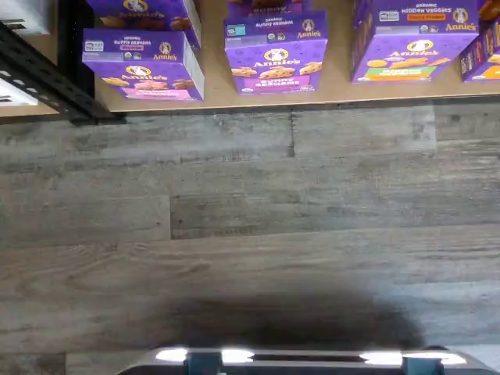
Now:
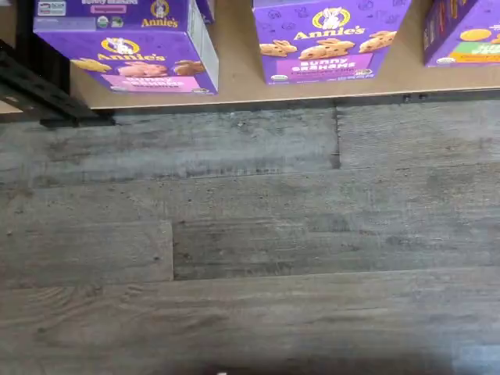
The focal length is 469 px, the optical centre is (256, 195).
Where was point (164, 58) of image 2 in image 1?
[166, 78]
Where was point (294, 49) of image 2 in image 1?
[255, 72]
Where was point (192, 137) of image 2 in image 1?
[185, 133]
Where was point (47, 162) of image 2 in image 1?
[74, 151]
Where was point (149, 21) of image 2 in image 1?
[158, 56]
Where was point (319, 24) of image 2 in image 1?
[269, 58]
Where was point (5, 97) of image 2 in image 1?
[50, 102]
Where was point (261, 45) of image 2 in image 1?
[232, 70]
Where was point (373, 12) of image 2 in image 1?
[302, 51]
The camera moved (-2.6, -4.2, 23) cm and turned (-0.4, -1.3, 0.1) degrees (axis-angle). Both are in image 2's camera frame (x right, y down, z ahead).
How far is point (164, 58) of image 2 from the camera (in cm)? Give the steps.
Same point in image 1: (166, 78)
Lens distortion: small
Corrected for the turn = (166, 78) rotated by (0.4, 1.3, -0.1) degrees = (177, 75)
Parallax in y = 75 - 58 = 17 px
Pixels from centre = 75 - 195 = -120 px
Depth = (focal length · move down - pixels from centre · move ahead) / parallax = (469 · (-4.2) - (-120) · 23) / 17 = (-1969.8 - (-2760)) / 17 = 790.2 / 17 = 46.5 cm
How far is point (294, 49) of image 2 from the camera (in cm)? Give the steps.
Same point in image 1: (255, 72)
Lens distortion: small
Corrected for the turn = (255, 72) rotated by (0.4, 1.3, -0.1) degrees = (265, 68)
Parallax in x = 265 - 294 = -29 px
Pixels from centre = 265 - 256 = 9 px
Depth = (focal length · move right - pixels from centre · move ahead) / parallax = (469 · (-2.6) - 9 · 23) / (-29) = (-1219.4 - 207) / (-29) = -1426.4 / (-29) = 49.2 cm
